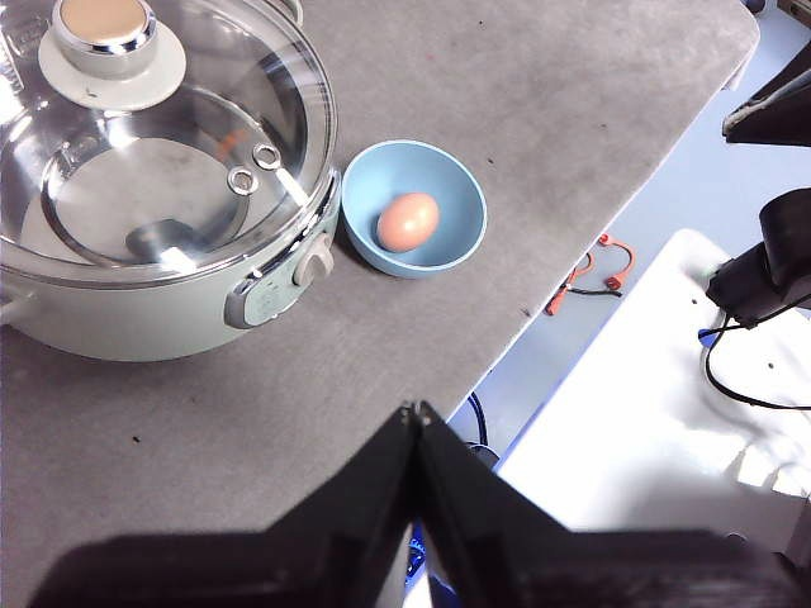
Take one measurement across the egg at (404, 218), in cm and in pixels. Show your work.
Physical size ≈ 4.3 cm
Endpoints: (389, 205), (427, 239)
Size in the image = √((427 - 389)² + (239 - 205)²) = 51 px
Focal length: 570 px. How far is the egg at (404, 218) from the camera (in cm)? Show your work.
Depth = focal length × physical size / size in the image = 570 × 4.3 / 51 = 48.1 cm
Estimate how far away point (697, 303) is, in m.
0.55
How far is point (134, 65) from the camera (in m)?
0.29
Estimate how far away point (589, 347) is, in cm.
50.2
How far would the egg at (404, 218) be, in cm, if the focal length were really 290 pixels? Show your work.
Depth = focal length × physical size / size in the image = 290 × 4.3 / 51 = 24.5 cm
